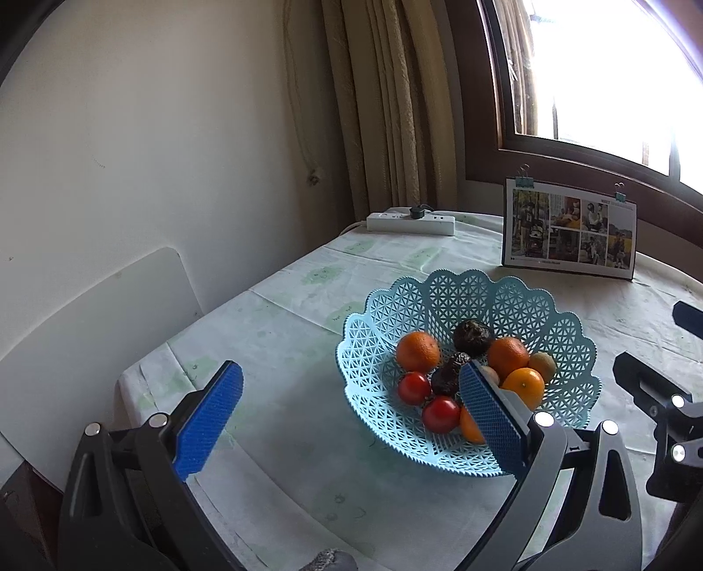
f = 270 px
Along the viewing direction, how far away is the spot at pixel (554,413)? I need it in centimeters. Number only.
14.1

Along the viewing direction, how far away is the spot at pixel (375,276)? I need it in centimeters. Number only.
39.6

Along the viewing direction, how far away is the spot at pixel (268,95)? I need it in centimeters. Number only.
59.3

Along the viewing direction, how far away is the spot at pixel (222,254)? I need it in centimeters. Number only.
64.2

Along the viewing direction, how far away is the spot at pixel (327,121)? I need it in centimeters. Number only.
76.6

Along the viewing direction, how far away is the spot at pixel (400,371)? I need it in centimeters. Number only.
23.0

